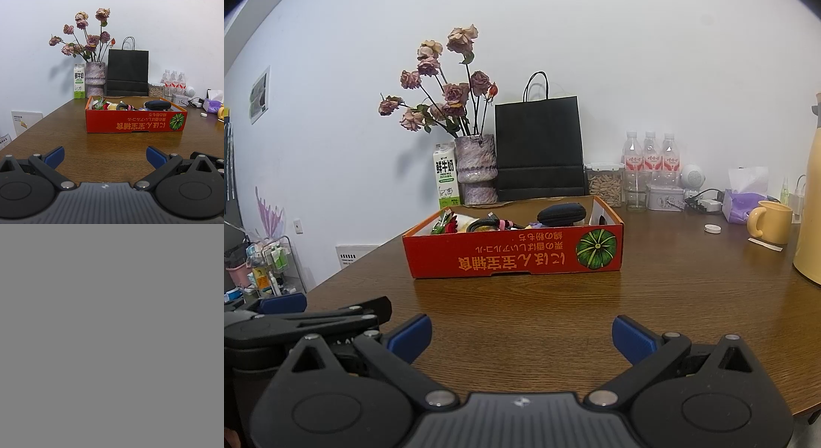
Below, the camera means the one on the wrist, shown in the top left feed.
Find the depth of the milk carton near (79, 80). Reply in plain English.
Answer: About 818 mm.
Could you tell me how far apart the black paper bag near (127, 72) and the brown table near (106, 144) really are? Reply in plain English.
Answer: The distance is about 568 mm.
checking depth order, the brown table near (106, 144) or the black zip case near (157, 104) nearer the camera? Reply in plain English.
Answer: Closer: the brown table
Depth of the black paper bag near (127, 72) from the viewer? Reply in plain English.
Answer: I'd say 769 mm.
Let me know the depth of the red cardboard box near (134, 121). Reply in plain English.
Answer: I'd say 368 mm.
